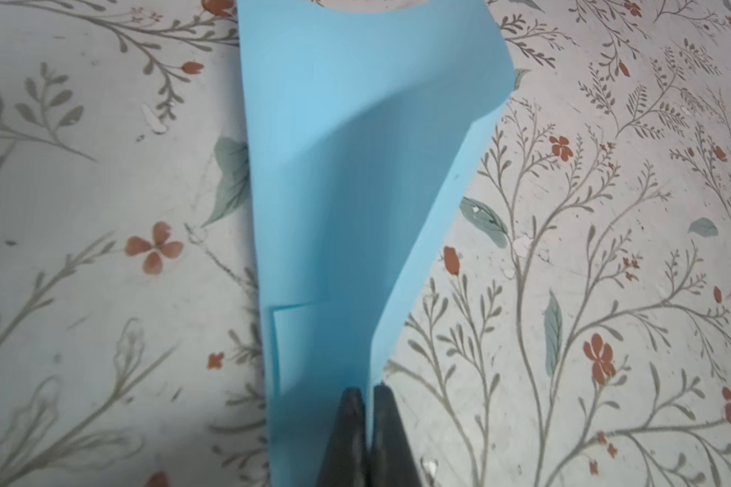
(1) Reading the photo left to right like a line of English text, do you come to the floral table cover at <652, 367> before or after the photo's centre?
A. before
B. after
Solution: B.
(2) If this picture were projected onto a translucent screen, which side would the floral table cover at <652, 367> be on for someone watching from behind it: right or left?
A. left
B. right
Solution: A.
